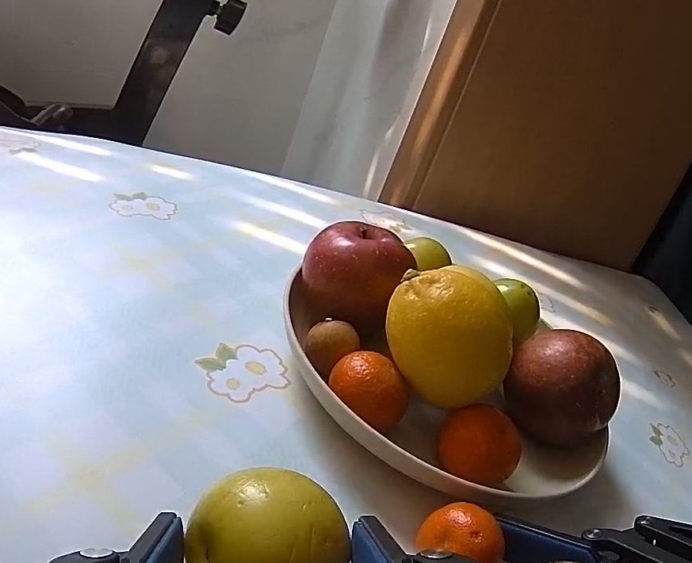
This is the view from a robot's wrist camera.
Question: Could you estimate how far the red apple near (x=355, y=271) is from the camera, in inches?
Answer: Roughly 11.4 inches.

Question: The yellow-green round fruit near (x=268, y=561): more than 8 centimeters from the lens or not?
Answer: Yes.

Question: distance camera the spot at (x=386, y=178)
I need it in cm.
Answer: Roughly 63.2 centimeters.

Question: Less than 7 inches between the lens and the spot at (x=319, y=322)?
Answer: No.

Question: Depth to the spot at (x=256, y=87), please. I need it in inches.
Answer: Roughly 42.3 inches.

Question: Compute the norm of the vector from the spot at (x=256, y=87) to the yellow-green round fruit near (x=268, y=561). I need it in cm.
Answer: Roughly 105.1 centimeters.

